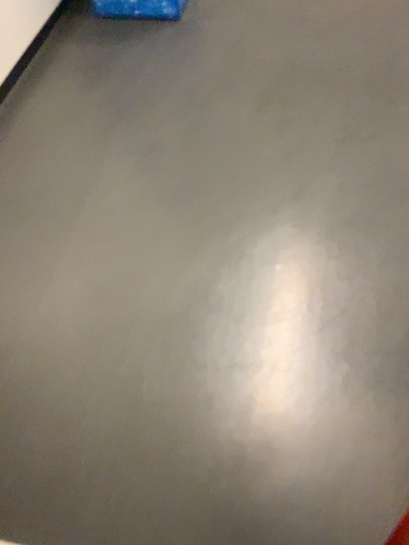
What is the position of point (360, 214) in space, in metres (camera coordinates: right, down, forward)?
(0.44, -0.17, 1.66)

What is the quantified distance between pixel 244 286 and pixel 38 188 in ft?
2.43

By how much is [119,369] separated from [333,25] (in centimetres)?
169

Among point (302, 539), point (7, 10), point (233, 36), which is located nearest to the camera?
point (302, 539)

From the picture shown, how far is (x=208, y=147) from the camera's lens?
6.17 feet

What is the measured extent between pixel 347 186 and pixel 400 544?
4.10 feet

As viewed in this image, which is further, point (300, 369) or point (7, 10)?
point (7, 10)

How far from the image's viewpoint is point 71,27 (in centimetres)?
241

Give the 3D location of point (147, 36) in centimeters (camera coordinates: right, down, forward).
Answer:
(-23, -96, 234)

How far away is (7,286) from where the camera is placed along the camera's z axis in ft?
5.12

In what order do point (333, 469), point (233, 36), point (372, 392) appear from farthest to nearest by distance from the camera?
1. point (233, 36)
2. point (372, 392)
3. point (333, 469)

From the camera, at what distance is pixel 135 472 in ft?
4.02

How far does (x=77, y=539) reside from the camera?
115 centimetres

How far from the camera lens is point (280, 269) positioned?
60.8 inches

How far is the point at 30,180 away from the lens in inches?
72.1

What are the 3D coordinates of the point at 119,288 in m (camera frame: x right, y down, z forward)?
(-0.22, 0.04, 1.53)

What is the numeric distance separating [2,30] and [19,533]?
1592 millimetres

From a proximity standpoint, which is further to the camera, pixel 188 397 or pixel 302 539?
pixel 188 397

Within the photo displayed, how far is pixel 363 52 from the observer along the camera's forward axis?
218 centimetres

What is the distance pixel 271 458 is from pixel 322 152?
1.00 m

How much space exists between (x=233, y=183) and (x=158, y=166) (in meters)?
0.25

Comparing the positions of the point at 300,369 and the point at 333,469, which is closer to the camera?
the point at 333,469

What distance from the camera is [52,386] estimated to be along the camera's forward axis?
1361 millimetres
